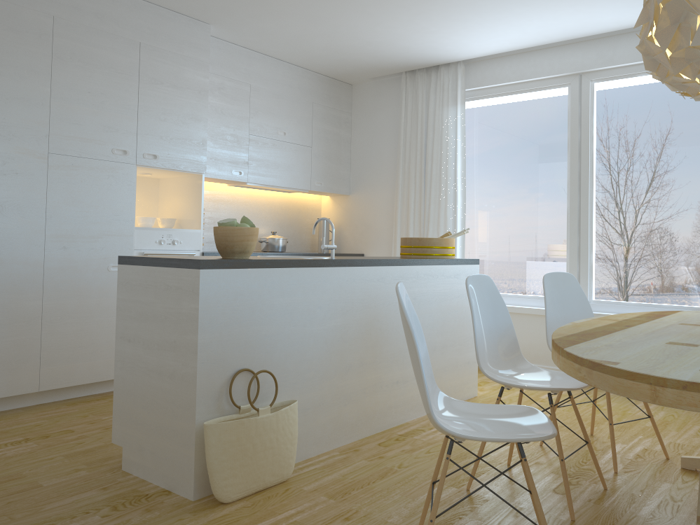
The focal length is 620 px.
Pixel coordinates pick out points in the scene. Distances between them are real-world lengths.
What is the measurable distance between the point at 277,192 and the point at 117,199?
216 centimetres

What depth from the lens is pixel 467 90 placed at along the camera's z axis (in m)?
5.57

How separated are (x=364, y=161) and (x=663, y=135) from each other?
2752 millimetres

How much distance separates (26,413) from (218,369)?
1.81 m

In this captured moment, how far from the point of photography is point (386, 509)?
96.7 inches

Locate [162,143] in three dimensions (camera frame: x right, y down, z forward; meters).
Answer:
(-1.34, -0.85, 4.38)

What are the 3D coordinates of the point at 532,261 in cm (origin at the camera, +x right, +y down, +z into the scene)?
(155, -1, 527)

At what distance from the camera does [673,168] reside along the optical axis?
180 inches

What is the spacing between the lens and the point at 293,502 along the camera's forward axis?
2500mm

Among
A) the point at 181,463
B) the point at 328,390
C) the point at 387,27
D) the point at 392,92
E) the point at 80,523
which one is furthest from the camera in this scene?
the point at 392,92

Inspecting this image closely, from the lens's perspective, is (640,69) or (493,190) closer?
(640,69)

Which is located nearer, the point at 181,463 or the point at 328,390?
the point at 181,463

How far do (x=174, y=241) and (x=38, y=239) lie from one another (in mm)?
980

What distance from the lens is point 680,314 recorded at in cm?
296

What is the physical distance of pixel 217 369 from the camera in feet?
8.40

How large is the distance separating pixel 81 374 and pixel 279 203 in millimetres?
2694

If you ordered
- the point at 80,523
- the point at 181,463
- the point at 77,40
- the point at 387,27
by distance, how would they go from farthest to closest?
the point at 387,27, the point at 77,40, the point at 181,463, the point at 80,523

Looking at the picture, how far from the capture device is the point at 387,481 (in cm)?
275

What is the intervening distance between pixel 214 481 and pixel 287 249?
3940 millimetres

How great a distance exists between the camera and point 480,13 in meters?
4.34

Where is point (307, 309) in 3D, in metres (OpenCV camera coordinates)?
(-0.20, 0.22, 2.98)

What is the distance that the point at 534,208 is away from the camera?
5.25 meters

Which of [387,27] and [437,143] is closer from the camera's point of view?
[387,27]
